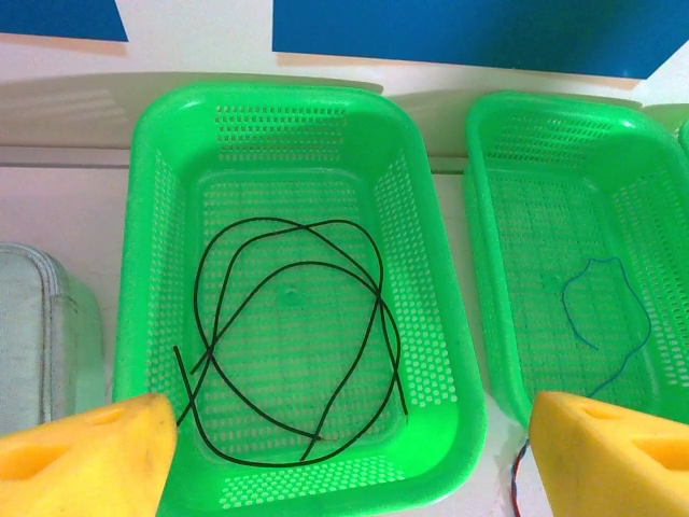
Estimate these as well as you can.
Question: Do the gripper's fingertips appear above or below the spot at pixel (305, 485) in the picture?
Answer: The gripper's fingertips appear above the spot at pixel (305, 485) in the picture.

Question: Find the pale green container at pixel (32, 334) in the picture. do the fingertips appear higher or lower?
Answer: In the picture, the fingertips appear lower than the pale green container at pixel (32, 334).

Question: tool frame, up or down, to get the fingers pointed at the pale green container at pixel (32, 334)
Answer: Move down.

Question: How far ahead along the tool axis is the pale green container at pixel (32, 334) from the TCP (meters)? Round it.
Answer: Looks like 0.17 m.

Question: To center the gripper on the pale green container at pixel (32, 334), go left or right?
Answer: Left, I think.

